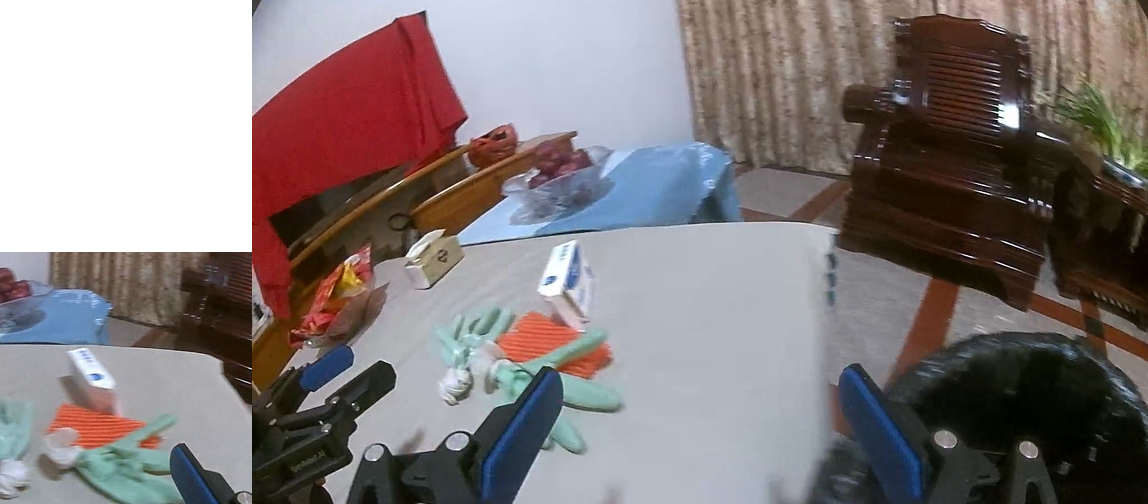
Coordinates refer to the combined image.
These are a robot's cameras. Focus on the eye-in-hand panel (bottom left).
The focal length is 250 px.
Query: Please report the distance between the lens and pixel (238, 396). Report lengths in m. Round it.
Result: 0.43 metres
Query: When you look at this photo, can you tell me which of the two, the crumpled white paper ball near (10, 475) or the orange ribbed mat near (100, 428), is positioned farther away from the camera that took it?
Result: the orange ribbed mat
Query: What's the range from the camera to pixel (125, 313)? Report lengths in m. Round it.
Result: 2.33 metres
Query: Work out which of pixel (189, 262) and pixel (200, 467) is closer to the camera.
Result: pixel (200, 467)
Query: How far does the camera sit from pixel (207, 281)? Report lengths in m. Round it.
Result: 1.19 metres
